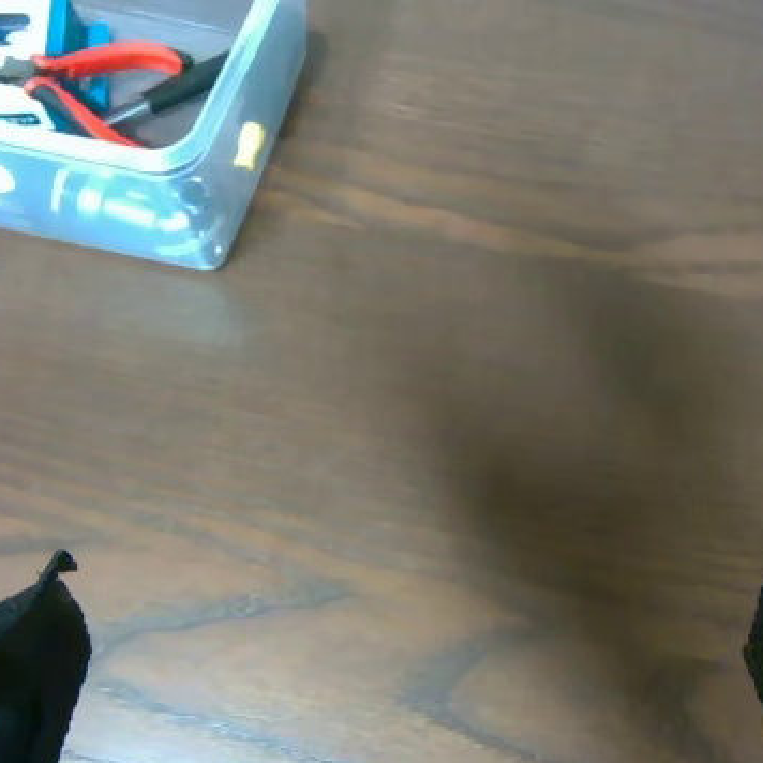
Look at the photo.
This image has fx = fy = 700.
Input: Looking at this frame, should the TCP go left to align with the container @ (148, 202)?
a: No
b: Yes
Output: b
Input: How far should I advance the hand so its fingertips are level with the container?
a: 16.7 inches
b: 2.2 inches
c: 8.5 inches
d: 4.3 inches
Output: c
